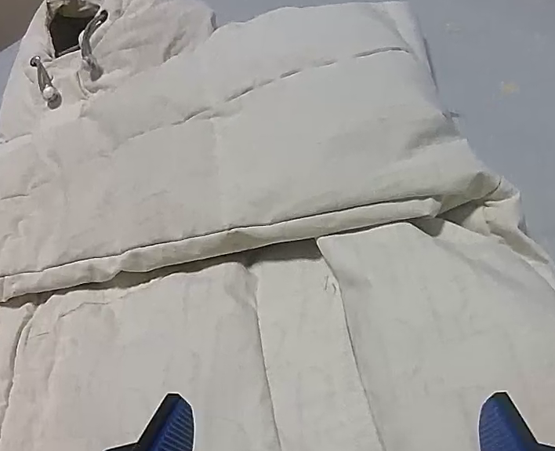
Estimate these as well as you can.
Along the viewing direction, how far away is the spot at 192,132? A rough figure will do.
27 cm.
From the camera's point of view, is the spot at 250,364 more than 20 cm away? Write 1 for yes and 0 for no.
0
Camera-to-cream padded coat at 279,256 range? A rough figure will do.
21 cm.
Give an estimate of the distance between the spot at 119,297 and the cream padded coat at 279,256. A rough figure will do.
8 cm.
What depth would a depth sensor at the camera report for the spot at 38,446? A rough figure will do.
17 cm.
